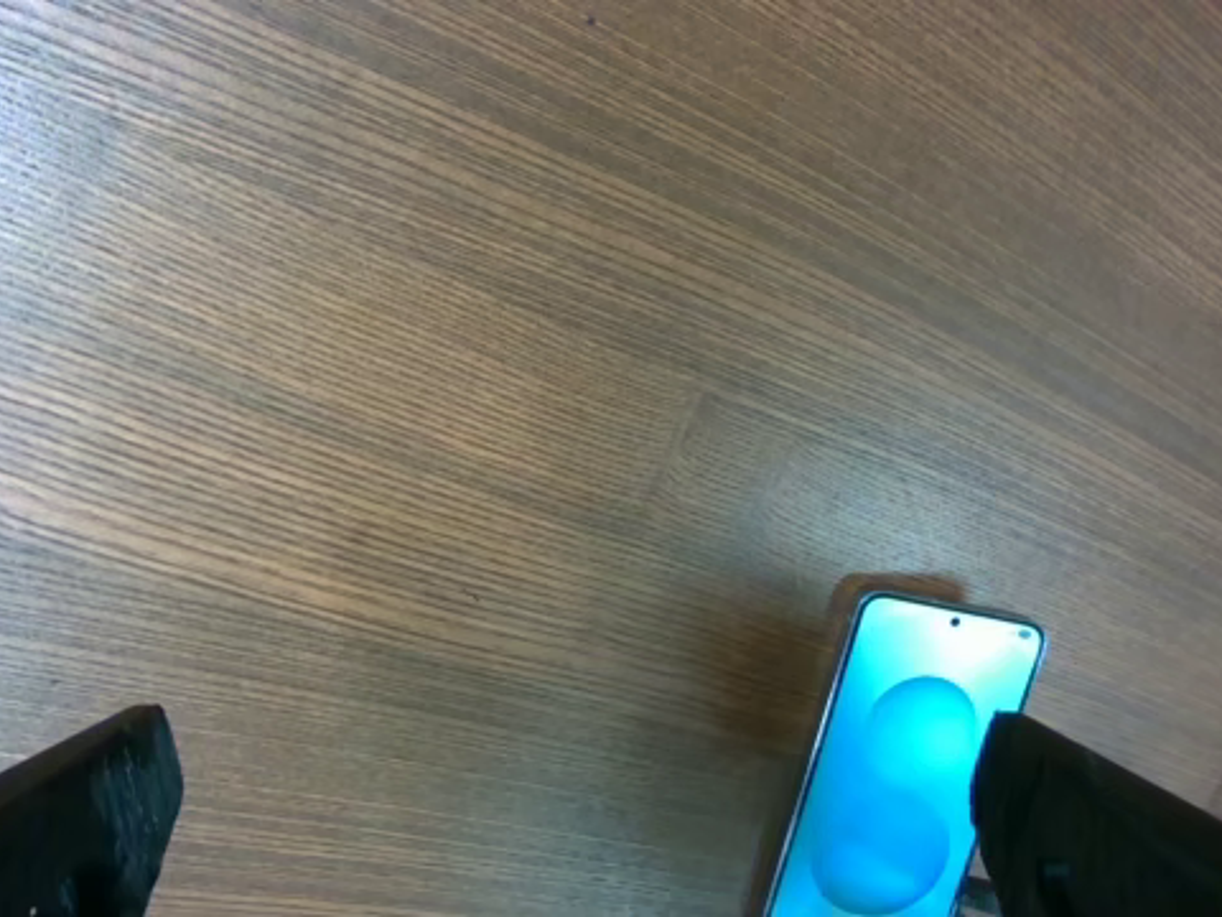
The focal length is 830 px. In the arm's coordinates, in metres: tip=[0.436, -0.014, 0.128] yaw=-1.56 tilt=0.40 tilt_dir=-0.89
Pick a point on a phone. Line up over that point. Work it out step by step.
Phone: at (940, 661)
Going straight down, the gripper lands at: (425, 478)
Error right in the picture ≈ 0.177 m
Error up in the picture ≈ -0.078 m
Picture right, in the arm's axes = (cos(yaw), sin(yaw)) = (cos(-1.56), sin(-1.56)) = (0.011, -1.000)
Picture up, in the arm's axes = (-sin(yaw), cos(yaw)) = (1.000, 0.011)
Move = error right × picture right + error up × picture up = 0.177 × (0.011, -1.000) + (-0.078) × (1.000, 0.011) = (-0.076, -0.178) m
New position = tip + move = (0.436, -0.014) + (-0.076, -0.178) = (0.360, -0.192) m
Distance to move = √((-0.076)² + (-0.178)²) = 0.194 m
Lined up to begin with (within 0.02 m)? 0.194 ≥ 0.02, so no
